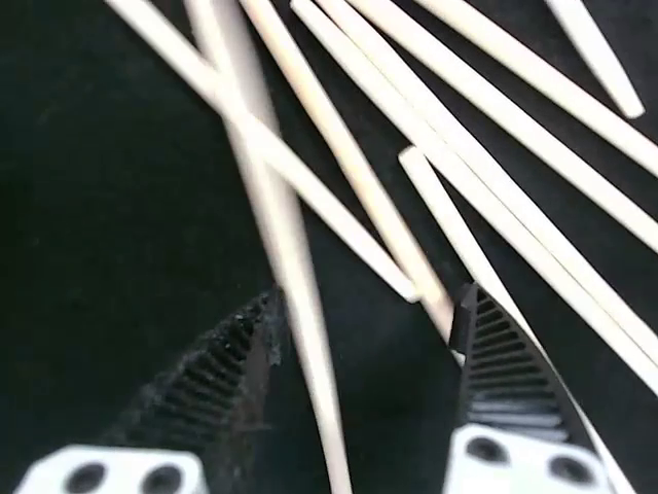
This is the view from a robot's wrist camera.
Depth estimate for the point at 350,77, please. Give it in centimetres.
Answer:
11.8 cm
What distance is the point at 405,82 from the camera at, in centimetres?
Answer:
11.6 cm
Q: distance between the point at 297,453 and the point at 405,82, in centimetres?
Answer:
11.2 cm
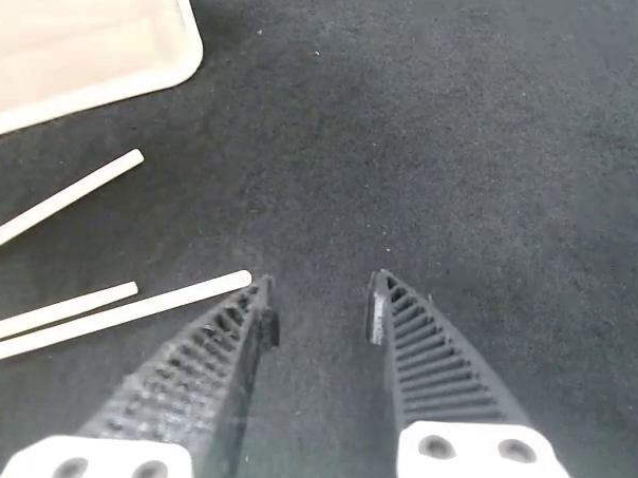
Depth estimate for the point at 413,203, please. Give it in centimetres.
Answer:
18.9 cm
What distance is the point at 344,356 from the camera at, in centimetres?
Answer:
17.1 cm
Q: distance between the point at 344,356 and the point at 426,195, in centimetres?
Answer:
7.0 cm
